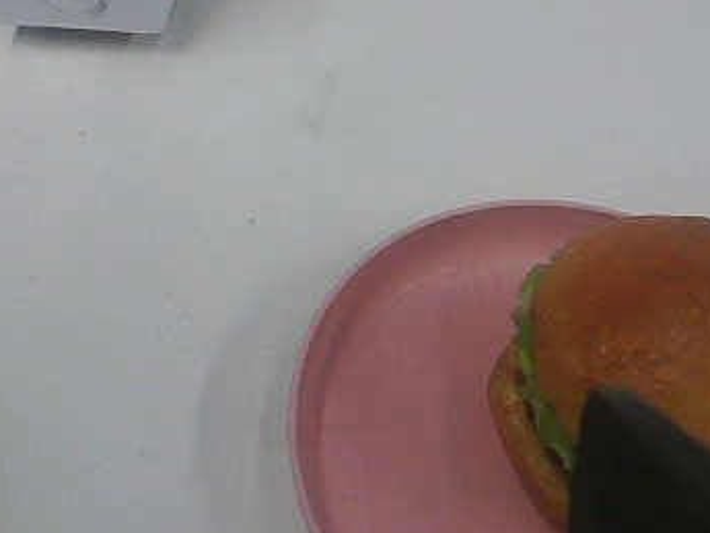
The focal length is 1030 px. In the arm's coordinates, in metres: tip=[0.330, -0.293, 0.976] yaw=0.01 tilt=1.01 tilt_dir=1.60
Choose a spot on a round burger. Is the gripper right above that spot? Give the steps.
Round burger: at (704, 350)
Spot straight below the gripper: below the picture
Gap right in the picture ≈ 0.117 m
Gap up in the picture ≈ 0.092 m
Picture right, in the arm's axes = (cos(yaw), sin(yaw)) = (cos(0.01), sin(0.01)) = (1.000, 0.010)
Picture up, in the arm's axes = (-sin(yaw), cos(yaw)) = (-0.010, 1.000)
Move = gap right · picture right + gap up · picture up = 0.117 · (1.000, 0.010) + 0.092 · (-0.010, 1.000) = (0.116, 0.093) m
Goal = tip + move = (0.330, -0.293) + (0.116, 0.093) = (0.446, -0.200) m
Length of the move = √(0.116² + 0.093²) = 0.149 m
Lined up (within 0.02 m)? 0.149 ≥ 0.02, so no
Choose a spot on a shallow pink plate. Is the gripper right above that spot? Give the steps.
Shallow pink plate: at (406, 494)
Spot straight below the gripper: below the picture
Gap right in the picture ≈ 0.040 m
Gap up in the picture ≈ 0.085 m
Picture right, in the arm's axes = (cos(yaw), sin(yaw)) = (cos(0.01), sin(0.01)) = (1.000, 0.010)
Picture up, in the arm's axes = (-sin(yaw), cos(yaw)) = (-0.010, 1.000)
Move = gap right · picture right + gap up · picture up = 0.040 · (1.000, 0.010) + 0.085 · (-0.010, 1.000) = (0.039, 0.085) m
Goal = tip + move = (0.330, -0.293) + (0.039, 0.085) = (0.369, -0.208) m
Length of the move = √(0.039² + 0.085²) = 0.094 m
Lined up (within 0.02 m)? 0.094 ≥ 0.02, so no
